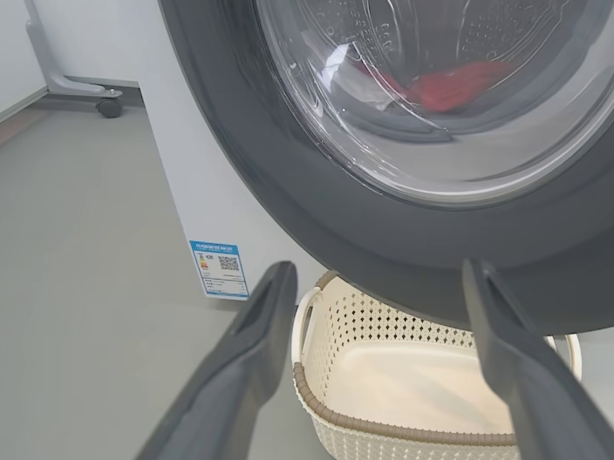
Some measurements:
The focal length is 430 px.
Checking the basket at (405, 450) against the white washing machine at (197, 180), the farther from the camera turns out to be the white washing machine.
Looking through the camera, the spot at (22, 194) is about 812 millimetres away.
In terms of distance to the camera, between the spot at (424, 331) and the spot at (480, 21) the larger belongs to the spot at (424, 331).
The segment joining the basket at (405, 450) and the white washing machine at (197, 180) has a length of 366 millimetres.
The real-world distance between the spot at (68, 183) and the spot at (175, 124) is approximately 468 millimetres.
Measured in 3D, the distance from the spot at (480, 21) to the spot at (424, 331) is 373 millimetres.
